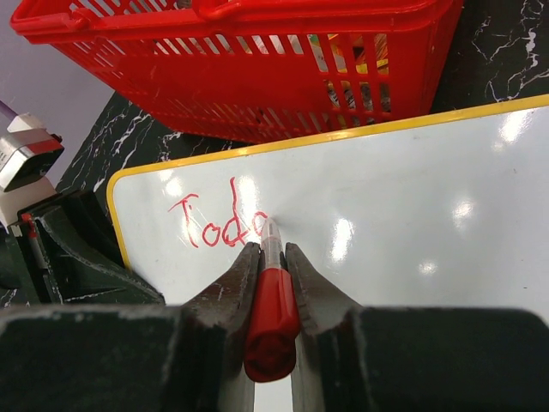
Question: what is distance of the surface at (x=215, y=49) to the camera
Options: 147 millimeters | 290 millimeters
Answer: 290 millimeters

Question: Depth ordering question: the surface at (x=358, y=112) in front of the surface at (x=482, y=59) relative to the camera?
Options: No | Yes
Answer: Yes

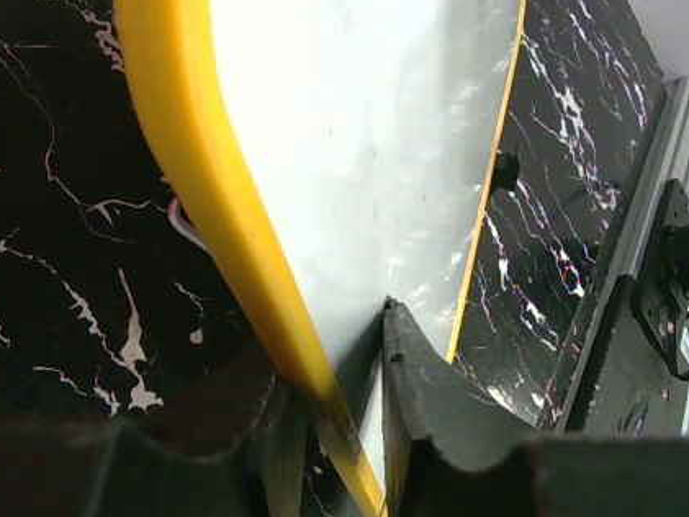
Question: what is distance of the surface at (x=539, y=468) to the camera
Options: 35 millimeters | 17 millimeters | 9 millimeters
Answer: 35 millimeters

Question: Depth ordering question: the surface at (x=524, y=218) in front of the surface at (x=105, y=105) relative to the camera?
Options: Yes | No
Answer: No

